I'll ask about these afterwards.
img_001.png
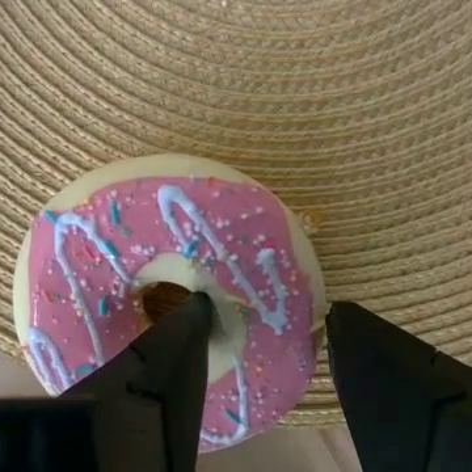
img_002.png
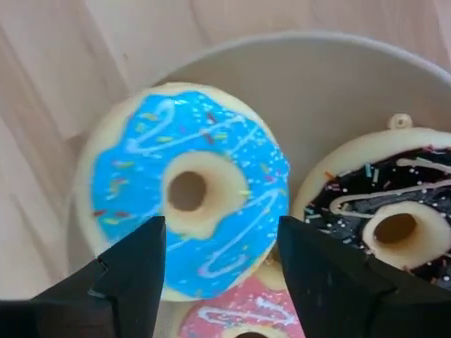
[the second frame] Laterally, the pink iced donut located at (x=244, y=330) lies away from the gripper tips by 1.1 cm to the right.
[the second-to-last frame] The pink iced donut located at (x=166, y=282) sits 2.9 cm from the gripper's fingertips.
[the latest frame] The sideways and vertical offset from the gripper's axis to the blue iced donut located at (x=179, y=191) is 1.8 cm to the left and 0.5 cm up.
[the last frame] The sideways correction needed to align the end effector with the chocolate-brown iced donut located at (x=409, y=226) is 7.5 cm to the right.
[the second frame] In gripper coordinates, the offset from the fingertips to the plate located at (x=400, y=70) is 6.3 cm to the right, 5.1 cm up and 2.8 cm forward.
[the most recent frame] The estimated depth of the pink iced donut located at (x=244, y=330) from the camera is 14.6 cm.
